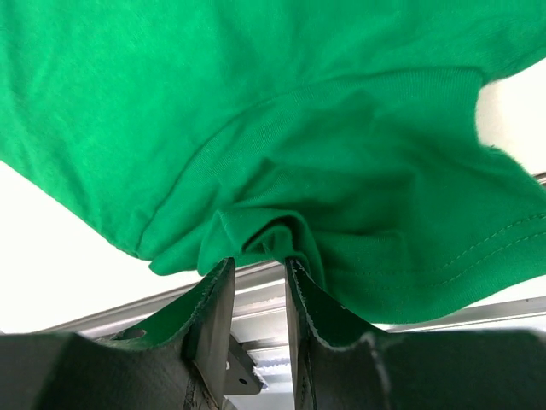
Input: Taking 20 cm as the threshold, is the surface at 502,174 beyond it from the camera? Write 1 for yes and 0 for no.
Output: 0
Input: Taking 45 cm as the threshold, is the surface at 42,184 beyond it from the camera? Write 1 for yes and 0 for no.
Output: 0
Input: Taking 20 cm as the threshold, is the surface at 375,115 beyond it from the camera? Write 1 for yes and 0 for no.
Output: 0
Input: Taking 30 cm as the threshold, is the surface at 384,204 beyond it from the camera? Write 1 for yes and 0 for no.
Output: 0
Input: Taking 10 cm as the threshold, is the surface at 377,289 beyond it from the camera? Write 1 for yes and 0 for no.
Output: 1
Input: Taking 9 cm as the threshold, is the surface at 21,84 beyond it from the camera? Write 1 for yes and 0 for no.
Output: 1
